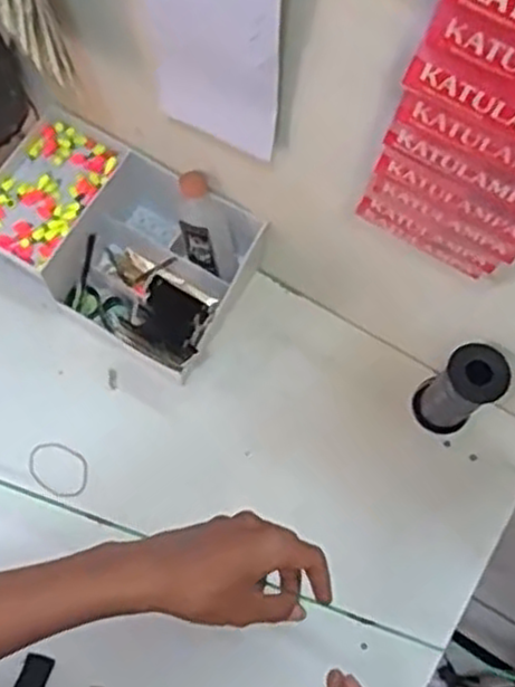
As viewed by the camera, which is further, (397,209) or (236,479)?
(236,479)

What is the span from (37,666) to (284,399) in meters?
0.31

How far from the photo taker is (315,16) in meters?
0.47

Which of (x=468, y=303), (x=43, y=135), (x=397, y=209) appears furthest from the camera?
(x=43, y=135)

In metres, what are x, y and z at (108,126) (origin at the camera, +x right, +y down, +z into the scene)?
(-0.131, -0.191, 0.708)

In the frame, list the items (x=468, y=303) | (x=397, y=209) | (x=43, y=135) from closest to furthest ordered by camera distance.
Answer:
(x=397, y=209)
(x=468, y=303)
(x=43, y=135)

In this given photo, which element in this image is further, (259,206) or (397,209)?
(259,206)

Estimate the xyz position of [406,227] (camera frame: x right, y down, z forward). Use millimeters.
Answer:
(100, -79, 559)

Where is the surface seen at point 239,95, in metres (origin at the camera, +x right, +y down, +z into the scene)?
(-0.012, -0.164, 0.534)

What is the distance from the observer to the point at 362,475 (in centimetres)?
75.7

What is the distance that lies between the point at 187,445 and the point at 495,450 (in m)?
0.28

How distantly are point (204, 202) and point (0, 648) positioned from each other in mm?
399

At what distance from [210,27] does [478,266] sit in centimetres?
23.6

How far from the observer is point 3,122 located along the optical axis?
26.42 inches

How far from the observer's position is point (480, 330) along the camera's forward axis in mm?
667

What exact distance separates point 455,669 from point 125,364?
86.5 centimetres

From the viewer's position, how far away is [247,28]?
1.519 ft

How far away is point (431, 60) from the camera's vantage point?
0.38m

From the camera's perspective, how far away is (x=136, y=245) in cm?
78.9

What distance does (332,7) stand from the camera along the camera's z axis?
0.46 metres

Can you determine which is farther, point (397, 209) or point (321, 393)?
point (321, 393)

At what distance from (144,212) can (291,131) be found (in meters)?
0.26

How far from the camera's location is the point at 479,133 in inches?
16.17
